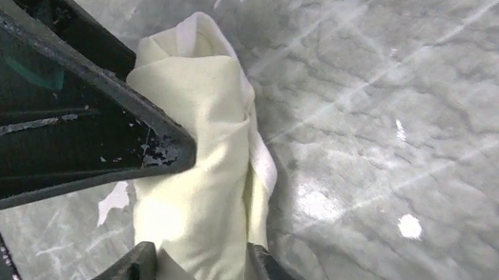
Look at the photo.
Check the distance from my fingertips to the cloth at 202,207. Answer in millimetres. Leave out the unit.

18

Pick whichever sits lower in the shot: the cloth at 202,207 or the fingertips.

the fingertips

